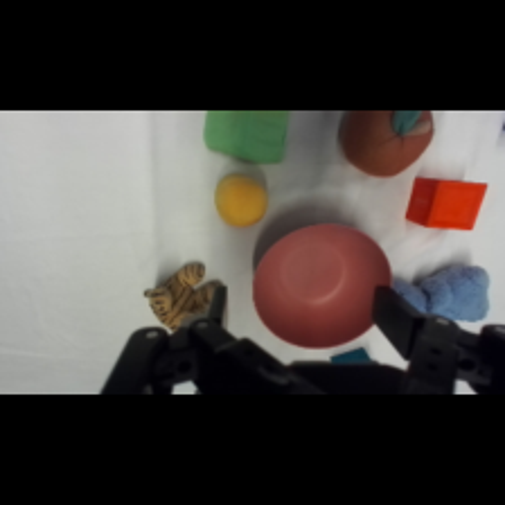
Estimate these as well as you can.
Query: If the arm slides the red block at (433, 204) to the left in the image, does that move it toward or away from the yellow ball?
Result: toward
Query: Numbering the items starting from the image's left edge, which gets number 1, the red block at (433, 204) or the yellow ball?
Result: the yellow ball
